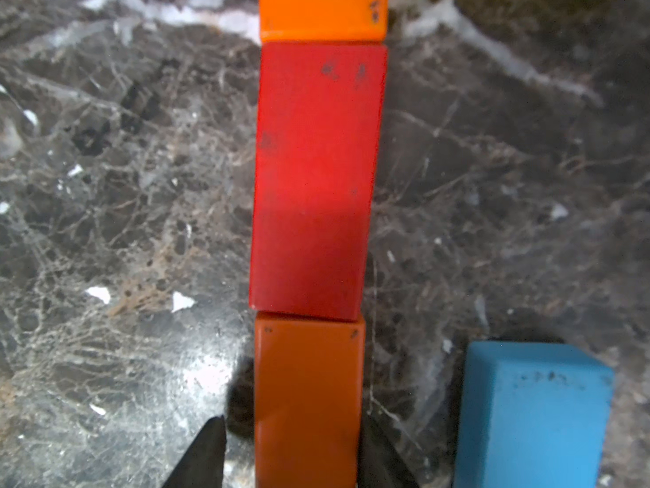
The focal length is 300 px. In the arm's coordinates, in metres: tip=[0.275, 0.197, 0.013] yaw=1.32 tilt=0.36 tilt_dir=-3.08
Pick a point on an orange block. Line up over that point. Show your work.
Orange block: at (310, 352)
Going straight down, the gripper lands at: (288, 431)
Offset right in the picture ≈ 0.007 m
Offset up in the picture ≈ 0.031 m
Picture right, in the arm's axes = (cos(yaw), sin(yaw)) = (cos(1.32), sin(1.32)) = (0.248, 0.969)
Picture up, in the arm's axes = (-sin(yaw), cos(yaw)) = (-0.969, 0.248)
Move = offset right · picture right + offset up · picture up = 0.007 · (0.248, 0.969) + 0.031 · (-0.969, 0.248) = (-0.028, 0.014) m
Goal = tip + move = (0.275, 0.197) + (-0.028, 0.014) = (0.247, 0.211) m
Distance to move = √((-0.028)² + 0.014²) = 0.031 m
Lined up to begin with (within 0.02 m)? 0.031 ≥ 0.02, so no
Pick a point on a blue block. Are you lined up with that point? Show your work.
Blue block: at (537, 391)
Going straight down, the gripper lands at: (288, 431)
Offset right in the picture ≈ 0.063 m
Offset up in the picture ≈ 0.023 m
Picture right, in the arm's axes = (cos(yaw), sin(yaw)) = (cos(1.32), sin(1.32)) = (0.248, 0.969)
Picture up, in the arm's axes = (-sin(yaw), cos(yaw)) = (-0.969, 0.248)
Move = offset right · picture right + offset up · picture up = 0.063 · (0.248, 0.969) + 0.023 · (-0.969, 0.248) = (-0.007, 0.067) m
Goal = tip + move = (0.275, 0.197) + (-0.007, 0.067) = (0.268, 0.264) m
Distance to move = √((-0.007)² + 0.067²) = 0.067 m
Lined up (within 0.02 m)? 0.067 ≥ 0.02, so no
